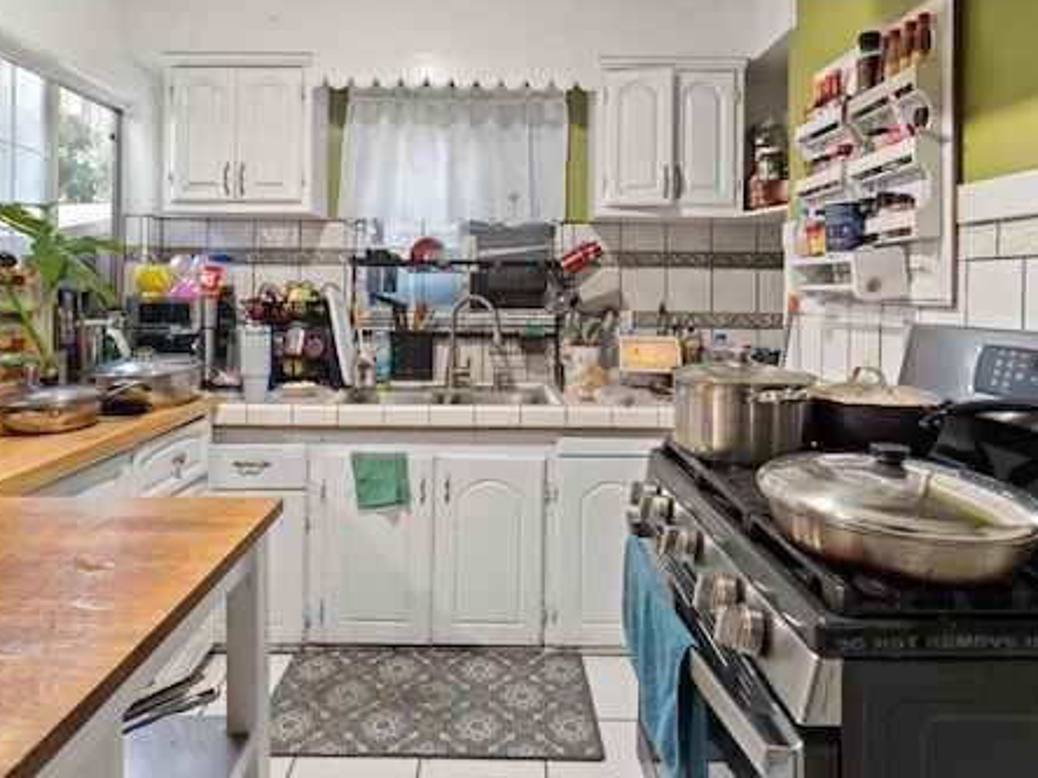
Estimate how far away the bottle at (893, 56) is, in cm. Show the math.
Opposite edges: (895, 25), (889, 78)
Physical size ≈ 12.7 cm
Size in the image = √((895 - 889)² + (78 - 25)²) = 53 px
Focal length ≈ 690 px
Depth = focal length × physical size / size in the image = 690 × 12.7 / 53 = 165.3 cm
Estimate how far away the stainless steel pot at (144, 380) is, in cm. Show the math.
Opposite edges: (89, 381), (202, 364)
Physical size ≈ 36.8 cm
Size in the image = √((202 - 89)² + (381 - 364)²) = 114 px
Depth = focal length × physical size / size in the image = 690 × 36.8 / 114 = 222.7 cm
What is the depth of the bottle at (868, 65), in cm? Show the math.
Opposite edges: (869, 30), (866, 90)
Physical size ≈ 15.2 cm
Size in the image = √((869 - 866)² + (90 - 30)²) = 60 px
Depth = focal length × physical size / size in the image = 690 × 15.2 / 60 = 174.8 cm
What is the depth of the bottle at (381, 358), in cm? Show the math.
Opposite edges: (381, 330), (382, 387)
Physical size ≈ 24.3 cm
Size in the image = √((382 - 381)² + (387 - 330)²) = 57 px
Depth = focal length × physical size / size in the image = 690 × 24.3 / 57 = 294.2 cm
